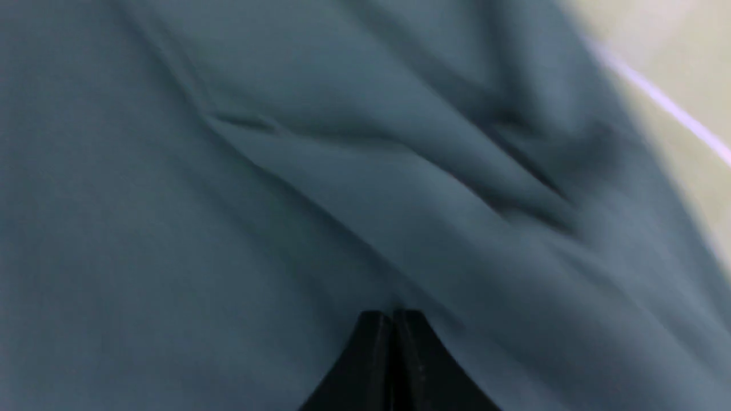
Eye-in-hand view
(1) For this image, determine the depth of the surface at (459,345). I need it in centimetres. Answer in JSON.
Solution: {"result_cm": 13.1}
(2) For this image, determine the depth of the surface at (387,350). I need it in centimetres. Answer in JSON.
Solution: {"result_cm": 9.9}
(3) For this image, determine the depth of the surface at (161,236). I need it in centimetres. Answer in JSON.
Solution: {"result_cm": 12.9}
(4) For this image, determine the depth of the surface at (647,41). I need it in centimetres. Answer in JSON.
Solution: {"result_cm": 15.1}
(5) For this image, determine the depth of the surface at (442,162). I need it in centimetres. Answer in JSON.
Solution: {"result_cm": 13.5}
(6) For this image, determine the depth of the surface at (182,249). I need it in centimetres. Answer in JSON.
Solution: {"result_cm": 12.9}
